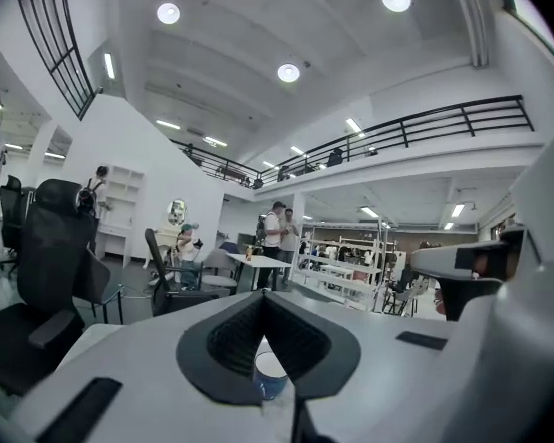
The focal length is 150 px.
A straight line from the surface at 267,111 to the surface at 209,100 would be 2.35 m long.
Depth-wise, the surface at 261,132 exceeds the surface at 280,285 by 2.92 m.
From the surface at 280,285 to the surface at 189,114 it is 7.49 m.
